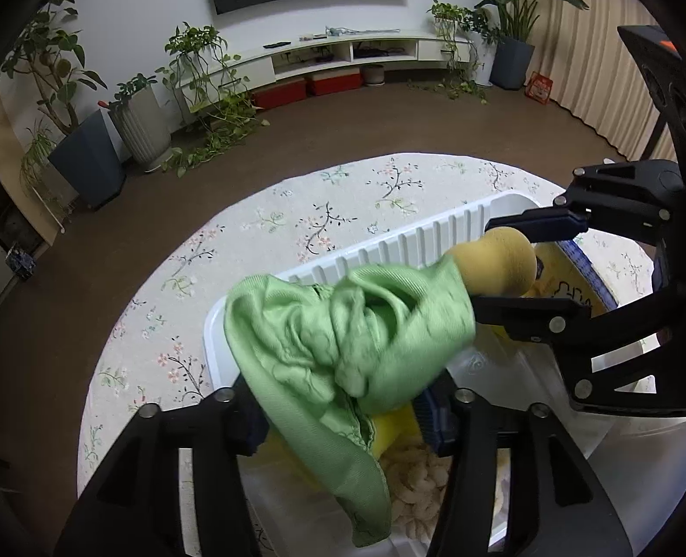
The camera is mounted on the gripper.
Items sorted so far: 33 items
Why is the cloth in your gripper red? It isn't red; it's green.
Find how much deeper the low white shelf @ (345, 53) is than the point @ (391, 428) in this image. Give it in inches. 45 inches
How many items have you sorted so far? 33 items
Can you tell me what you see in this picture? I see black gripper jaws holding a green cloth and a tan, rounded object over a white plastic bin on a round table with a floral cover, with potted plants and a low white cabinet behind.
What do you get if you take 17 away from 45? 28
